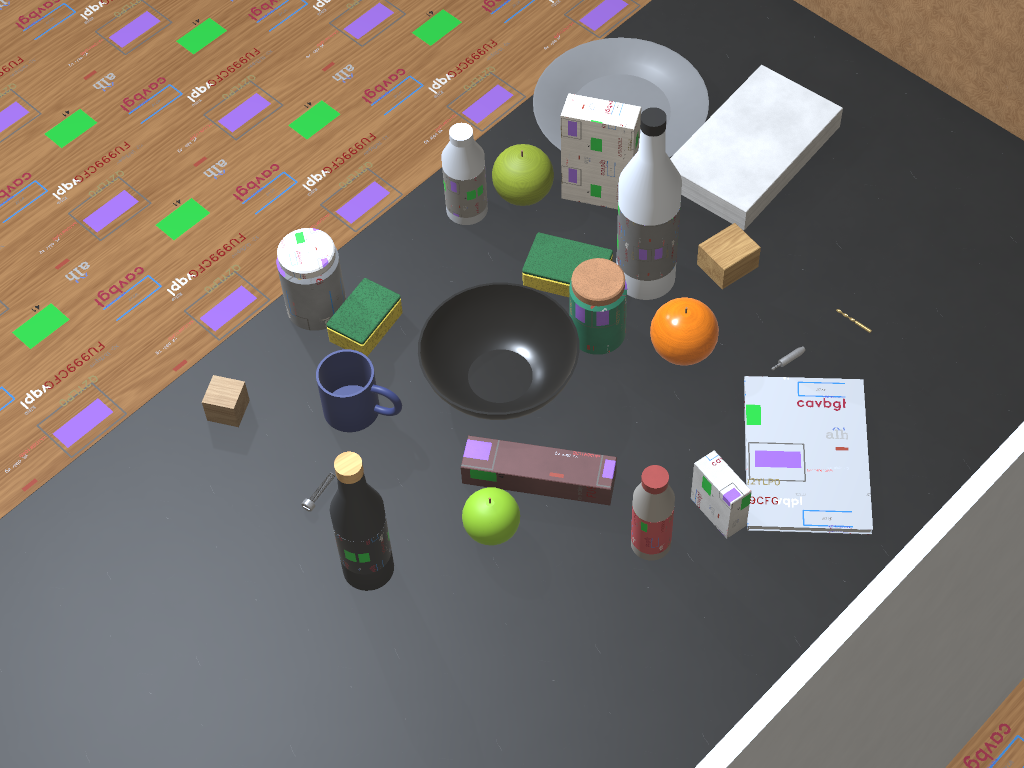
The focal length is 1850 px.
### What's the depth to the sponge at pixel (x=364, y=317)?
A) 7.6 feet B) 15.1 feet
A)

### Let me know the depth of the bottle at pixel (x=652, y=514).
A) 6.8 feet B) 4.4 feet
A)

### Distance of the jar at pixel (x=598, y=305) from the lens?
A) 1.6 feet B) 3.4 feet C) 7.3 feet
C)

